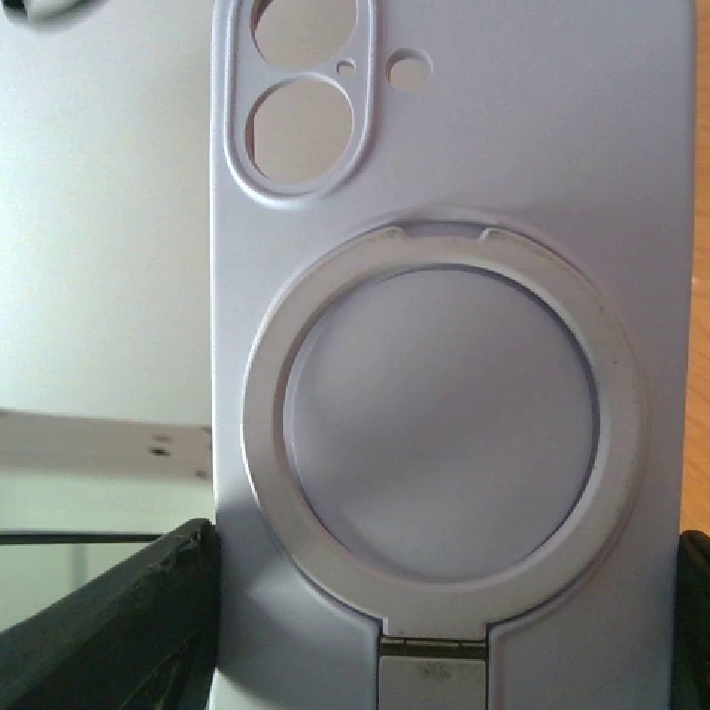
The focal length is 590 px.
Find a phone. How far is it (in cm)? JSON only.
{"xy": [454, 284], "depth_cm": 8.4}
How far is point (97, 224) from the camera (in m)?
0.559
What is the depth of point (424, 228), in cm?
8.5
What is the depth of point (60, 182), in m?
0.537
